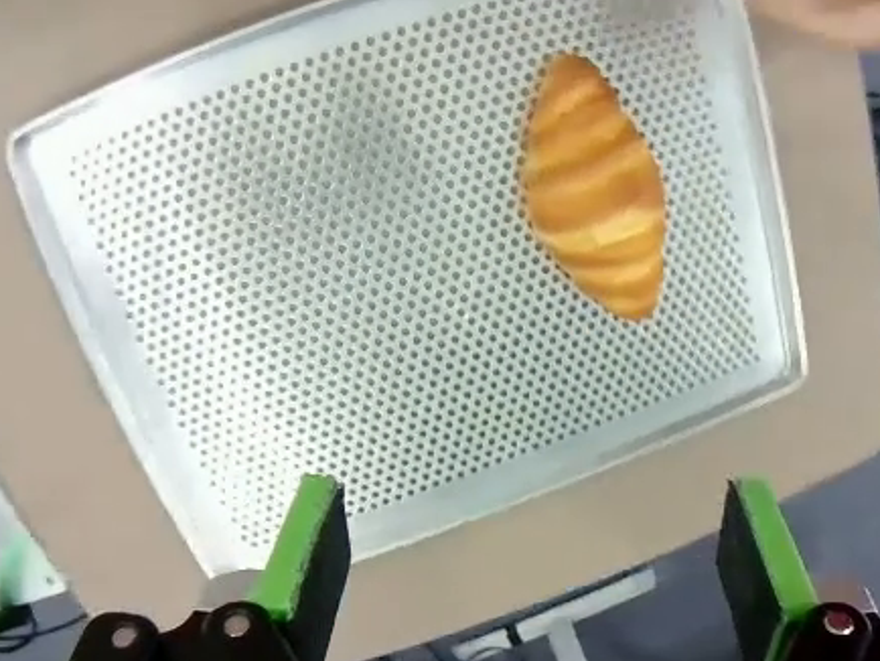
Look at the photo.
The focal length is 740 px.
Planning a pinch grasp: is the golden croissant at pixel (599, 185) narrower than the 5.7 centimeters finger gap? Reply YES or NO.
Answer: NO
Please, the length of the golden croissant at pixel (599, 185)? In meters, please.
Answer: 0.125 meters end to end.
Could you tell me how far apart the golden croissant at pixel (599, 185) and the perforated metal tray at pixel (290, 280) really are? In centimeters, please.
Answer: It comes to 17.0 centimeters.
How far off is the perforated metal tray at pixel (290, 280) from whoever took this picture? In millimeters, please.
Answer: I'd estimate 379 millimeters.
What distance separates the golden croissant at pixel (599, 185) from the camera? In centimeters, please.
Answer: The camera is 35.6 centimeters from the golden croissant at pixel (599, 185).
